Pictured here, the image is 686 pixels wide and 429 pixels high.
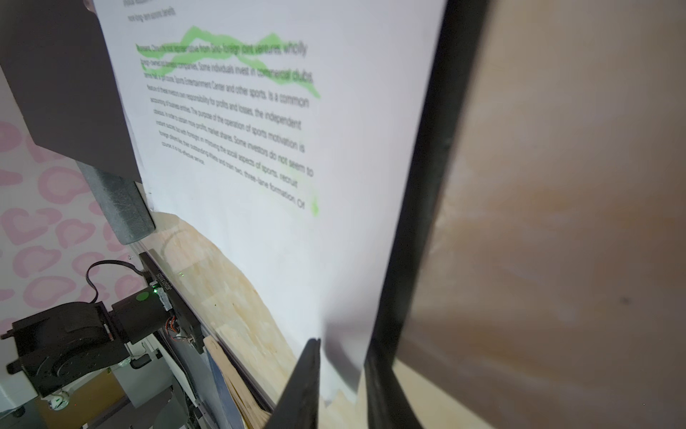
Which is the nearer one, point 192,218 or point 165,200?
point 192,218

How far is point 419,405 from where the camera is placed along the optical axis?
0.318 ft

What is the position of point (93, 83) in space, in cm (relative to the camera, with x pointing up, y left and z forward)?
(9.9, 20.0, 19.4)

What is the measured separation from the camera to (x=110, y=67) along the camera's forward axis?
0.176 metres

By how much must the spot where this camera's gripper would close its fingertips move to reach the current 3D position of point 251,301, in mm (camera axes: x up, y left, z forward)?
(-10, 65, 84)

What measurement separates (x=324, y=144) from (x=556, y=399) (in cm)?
8.8

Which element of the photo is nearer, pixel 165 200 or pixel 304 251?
pixel 304 251

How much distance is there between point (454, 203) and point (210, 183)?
0.390ft

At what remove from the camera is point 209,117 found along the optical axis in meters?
0.105

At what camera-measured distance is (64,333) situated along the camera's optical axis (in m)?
0.281

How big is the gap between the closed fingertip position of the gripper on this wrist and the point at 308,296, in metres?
0.023

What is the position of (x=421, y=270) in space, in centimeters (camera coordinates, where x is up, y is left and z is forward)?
(-1.6, -2.4, 7.3)

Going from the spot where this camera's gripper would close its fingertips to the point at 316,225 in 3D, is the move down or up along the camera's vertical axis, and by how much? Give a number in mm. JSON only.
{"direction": "up", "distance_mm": 47}

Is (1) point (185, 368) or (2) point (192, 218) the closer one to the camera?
(2) point (192, 218)

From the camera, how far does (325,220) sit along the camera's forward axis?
78mm

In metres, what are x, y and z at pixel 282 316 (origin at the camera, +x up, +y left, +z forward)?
(-0.049, 0.030, 0.123)

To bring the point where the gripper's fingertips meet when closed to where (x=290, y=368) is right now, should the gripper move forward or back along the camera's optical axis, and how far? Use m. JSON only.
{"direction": "forward", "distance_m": 0.079}

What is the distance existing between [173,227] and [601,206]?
0.304 meters

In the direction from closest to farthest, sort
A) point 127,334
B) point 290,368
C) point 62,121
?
point 290,368, point 62,121, point 127,334

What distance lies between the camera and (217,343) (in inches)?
11.84

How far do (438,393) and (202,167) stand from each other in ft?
0.468

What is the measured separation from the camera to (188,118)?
0.393 ft

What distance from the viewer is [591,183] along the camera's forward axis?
0.044m

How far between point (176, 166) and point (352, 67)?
148 millimetres

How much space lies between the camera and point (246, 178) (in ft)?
0.328

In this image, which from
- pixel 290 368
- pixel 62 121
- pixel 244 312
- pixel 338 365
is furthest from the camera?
pixel 62 121

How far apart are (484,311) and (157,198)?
26.4 cm
